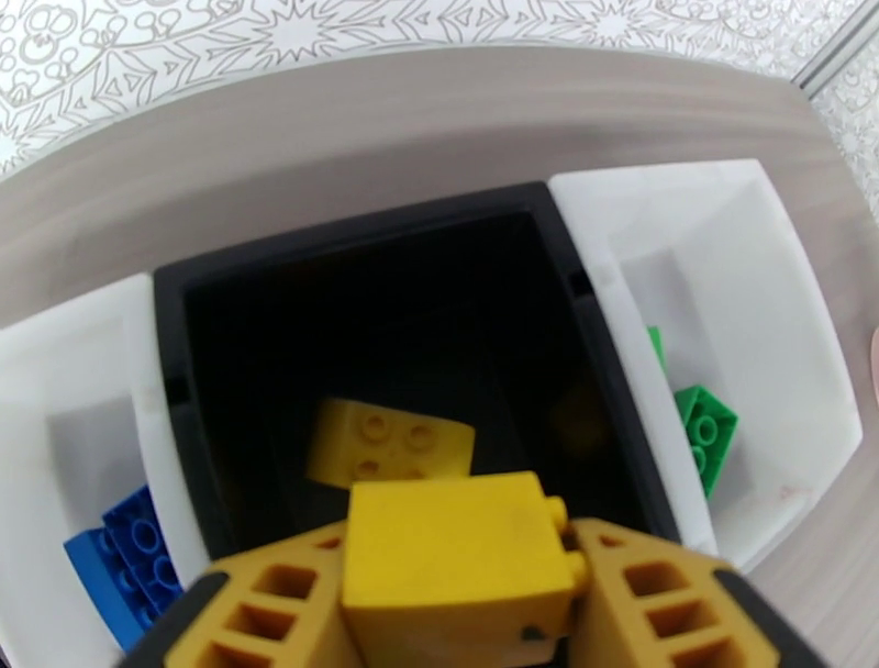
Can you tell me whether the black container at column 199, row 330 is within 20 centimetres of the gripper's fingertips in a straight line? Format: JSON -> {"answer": true}
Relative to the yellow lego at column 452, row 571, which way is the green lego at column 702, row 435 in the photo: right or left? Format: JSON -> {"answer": "right"}
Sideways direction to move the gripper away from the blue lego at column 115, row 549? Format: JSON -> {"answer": "right"}
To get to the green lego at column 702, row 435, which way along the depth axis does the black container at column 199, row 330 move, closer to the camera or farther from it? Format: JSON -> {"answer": "farther"}
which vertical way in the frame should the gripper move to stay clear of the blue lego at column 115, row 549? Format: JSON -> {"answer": "up"}
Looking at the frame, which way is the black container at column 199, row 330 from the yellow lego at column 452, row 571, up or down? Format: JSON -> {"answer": "up"}
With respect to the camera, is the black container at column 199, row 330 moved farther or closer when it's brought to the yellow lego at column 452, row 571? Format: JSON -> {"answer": "closer"}
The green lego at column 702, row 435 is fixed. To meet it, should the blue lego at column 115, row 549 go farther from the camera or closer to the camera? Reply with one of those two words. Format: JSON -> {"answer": "farther"}
